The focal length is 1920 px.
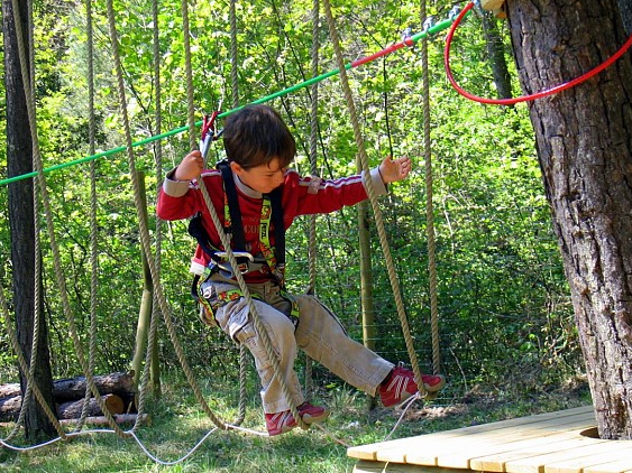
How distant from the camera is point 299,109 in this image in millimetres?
15407

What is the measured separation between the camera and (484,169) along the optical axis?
626 inches

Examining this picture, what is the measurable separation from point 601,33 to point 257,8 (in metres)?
10.6

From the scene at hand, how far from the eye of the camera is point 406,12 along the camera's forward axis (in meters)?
15.6

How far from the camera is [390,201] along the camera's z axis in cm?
1313

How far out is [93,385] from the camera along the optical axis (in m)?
6.84

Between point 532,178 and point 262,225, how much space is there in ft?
29.9

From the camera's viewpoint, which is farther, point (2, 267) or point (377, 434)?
point (2, 267)

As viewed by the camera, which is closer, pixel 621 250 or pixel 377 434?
pixel 621 250

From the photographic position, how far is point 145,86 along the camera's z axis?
54.2 feet

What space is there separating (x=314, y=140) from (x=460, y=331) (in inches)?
269

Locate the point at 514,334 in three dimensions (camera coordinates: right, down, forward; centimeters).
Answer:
(128, 63, 1239)

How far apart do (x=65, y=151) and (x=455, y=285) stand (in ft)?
40.0

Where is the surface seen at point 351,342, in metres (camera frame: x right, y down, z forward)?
(0.11, 0.31, 5.62)

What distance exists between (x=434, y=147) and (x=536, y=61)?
12515 mm

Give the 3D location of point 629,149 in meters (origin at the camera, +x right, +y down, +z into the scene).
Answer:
(0.79, -0.22, 4.83)

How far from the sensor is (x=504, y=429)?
580 centimetres

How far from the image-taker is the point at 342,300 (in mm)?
12529

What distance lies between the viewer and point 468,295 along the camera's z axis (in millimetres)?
12311

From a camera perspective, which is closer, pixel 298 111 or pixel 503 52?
pixel 298 111

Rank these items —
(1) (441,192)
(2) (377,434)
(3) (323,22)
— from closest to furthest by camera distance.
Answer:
(2) (377,434), (1) (441,192), (3) (323,22)

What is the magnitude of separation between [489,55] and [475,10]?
0.78 meters

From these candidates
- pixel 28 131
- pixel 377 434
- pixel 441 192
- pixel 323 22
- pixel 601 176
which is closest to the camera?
pixel 601 176
